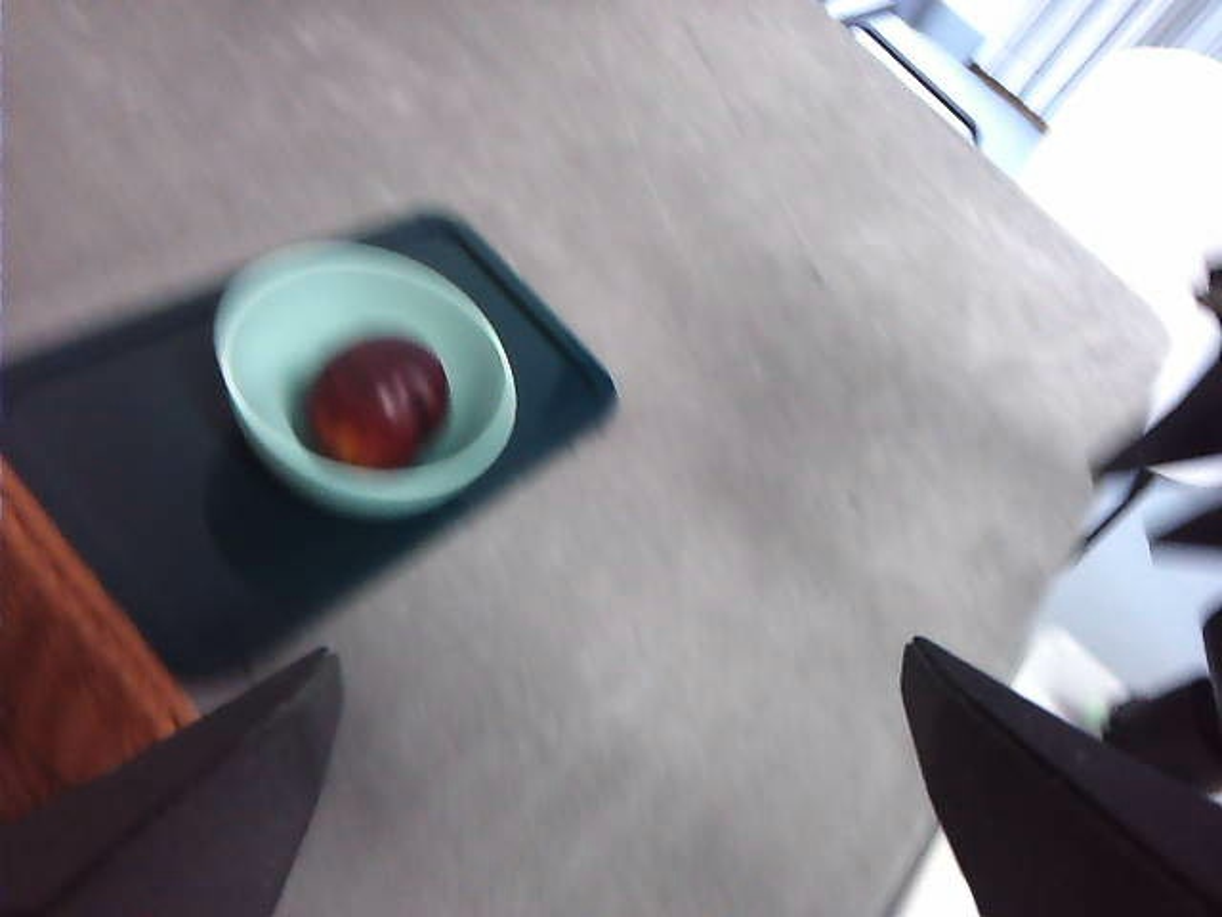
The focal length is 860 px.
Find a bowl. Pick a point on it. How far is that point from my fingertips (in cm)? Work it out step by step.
Where the fingertips would meet: at (632, 668), depth: about 12.3 cm
Bowl: at (268, 308), depth: about 37.4 cm
Ahead = object depth - fingertip depth = 37.4 - 12.3 = 25.1 cm
Right of the fingertips: about -15.5 cm
Down from the fingertips: about -9.5 cm
Distance = sqrt(ahead^2 + right^2 + down^2) = sqrt(25.1^2 + (-15.5)^2 + (-9.5)^2) = 31.0 cm
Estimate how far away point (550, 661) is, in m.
0.39
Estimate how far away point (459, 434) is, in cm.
40.9
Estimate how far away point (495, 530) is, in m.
0.42
